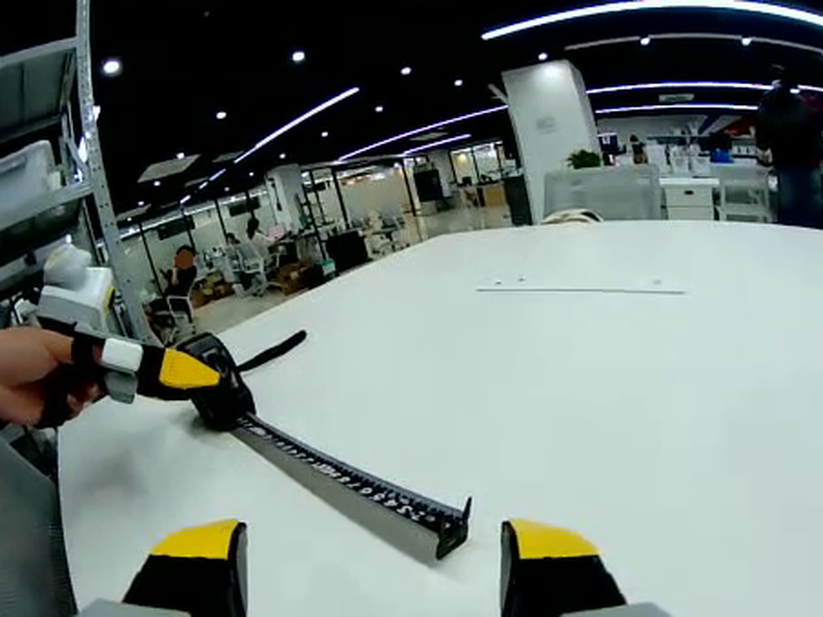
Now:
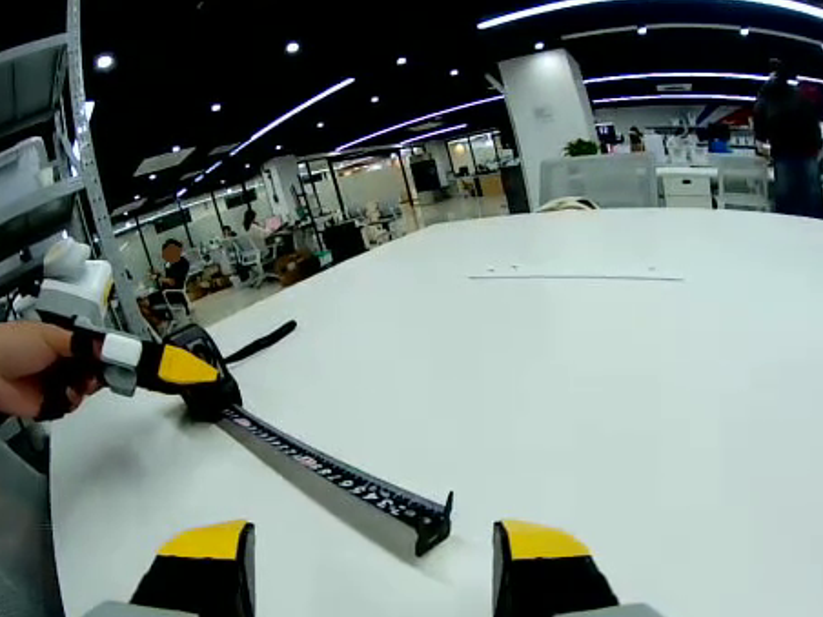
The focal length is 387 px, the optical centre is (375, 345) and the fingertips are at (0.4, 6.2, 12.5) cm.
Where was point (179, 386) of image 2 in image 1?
[183, 391]
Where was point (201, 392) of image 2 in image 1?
[210, 399]
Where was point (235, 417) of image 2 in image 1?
[250, 426]
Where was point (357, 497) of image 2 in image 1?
[378, 504]
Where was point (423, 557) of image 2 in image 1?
[443, 560]
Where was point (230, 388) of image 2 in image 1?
[244, 397]
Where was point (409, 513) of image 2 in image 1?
[429, 518]
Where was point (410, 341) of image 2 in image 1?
[420, 351]
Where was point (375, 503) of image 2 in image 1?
[396, 509]
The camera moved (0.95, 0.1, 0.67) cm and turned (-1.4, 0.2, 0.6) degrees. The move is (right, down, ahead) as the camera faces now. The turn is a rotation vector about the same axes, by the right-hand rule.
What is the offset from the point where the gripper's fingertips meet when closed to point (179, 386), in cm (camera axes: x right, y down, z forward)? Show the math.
In image 1: (183, 391)
Lens distortion: too large to triangulate
Depth ≈ 28.7 cm
Right of the camera ≈ -16.1 cm
Down from the camera ≈ 3.4 cm
From the fingertips = (right, down, depth) − fingertips = (-16.1, 3.4, 28.7) − (0.4, 6.2, 12.5) = (-16.5, -2.8, 16.2) cm
Between the fingers? no
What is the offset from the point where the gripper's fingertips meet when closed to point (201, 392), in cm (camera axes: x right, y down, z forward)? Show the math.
In image 1: (210, 399)
Lens distortion: too large to triangulate
Depth ≈ 31.8 cm
Right of the camera ≈ -15.5 cm
Down from the camera ≈ 4.2 cm
From the fingertips = (right, down, depth) − fingertips = (-15.5, 4.2, 31.8) − (0.4, 6.2, 12.5) = (-15.9, -2.0, 19.3) cm
Between the fingers? no
